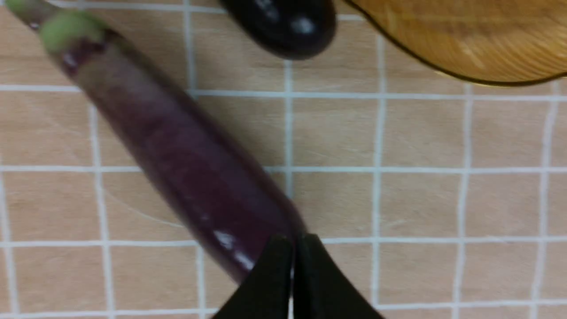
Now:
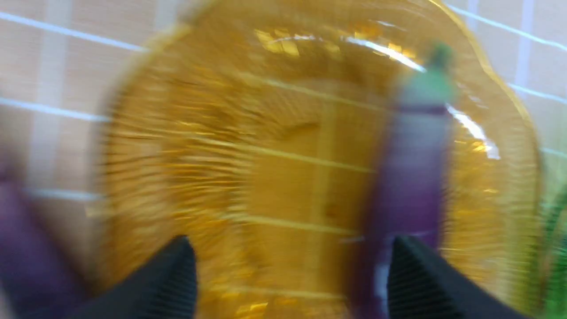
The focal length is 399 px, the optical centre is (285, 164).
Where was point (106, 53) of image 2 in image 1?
out of view
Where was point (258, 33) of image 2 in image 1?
out of view
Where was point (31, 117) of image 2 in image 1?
out of view
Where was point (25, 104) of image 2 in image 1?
out of view
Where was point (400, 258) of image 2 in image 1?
on the gripper
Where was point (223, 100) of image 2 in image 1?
out of view
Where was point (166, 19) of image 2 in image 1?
out of view
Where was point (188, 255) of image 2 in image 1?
on the gripper
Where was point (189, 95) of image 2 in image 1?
out of view
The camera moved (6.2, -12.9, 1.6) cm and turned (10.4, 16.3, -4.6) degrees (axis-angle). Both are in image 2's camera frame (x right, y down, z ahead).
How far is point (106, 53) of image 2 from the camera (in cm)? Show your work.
Same point in image 1: out of view, so can't triangulate
Estimated depth ≈ 19.8 cm
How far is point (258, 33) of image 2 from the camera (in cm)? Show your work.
Same point in image 1: out of view, so can't triangulate
Estimated depth ≈ 20.1 cm
